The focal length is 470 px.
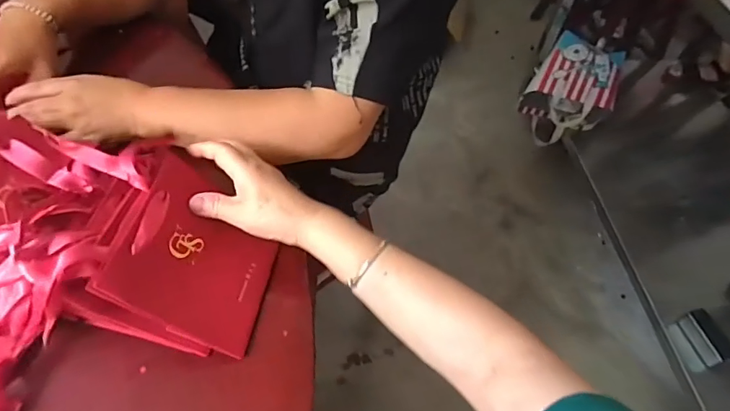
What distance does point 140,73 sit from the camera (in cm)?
75.3

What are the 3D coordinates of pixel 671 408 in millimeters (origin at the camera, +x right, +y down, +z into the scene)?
(859, 569, 1304)

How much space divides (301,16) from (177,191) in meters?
0.284

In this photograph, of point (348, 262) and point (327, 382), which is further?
point (327, 382)

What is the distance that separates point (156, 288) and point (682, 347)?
4.548 feet

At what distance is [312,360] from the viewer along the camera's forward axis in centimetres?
41.5

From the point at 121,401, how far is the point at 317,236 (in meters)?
0.214

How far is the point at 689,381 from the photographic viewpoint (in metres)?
1.244

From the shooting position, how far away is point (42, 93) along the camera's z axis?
51.5cm

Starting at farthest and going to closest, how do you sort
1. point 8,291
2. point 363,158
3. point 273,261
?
point 363,158, point 273,261, point 8,291

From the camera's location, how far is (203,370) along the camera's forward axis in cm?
40.1

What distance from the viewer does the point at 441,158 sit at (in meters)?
1.801

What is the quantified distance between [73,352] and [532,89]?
5.399ft

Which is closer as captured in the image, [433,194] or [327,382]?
[327,382]

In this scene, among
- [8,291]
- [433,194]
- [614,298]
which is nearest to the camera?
[8,291]

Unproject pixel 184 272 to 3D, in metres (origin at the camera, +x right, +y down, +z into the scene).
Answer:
(-0.156, 0.058, 0.400)

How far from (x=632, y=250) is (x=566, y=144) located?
47.8 cm

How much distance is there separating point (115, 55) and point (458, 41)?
78.68 inches

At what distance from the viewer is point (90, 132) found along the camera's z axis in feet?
1.729

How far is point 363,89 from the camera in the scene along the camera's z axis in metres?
0.536

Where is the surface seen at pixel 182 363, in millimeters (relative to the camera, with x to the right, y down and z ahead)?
(-160, 139, 405)

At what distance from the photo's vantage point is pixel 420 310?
389mm

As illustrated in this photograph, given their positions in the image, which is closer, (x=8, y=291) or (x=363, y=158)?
(x=8, y=291)
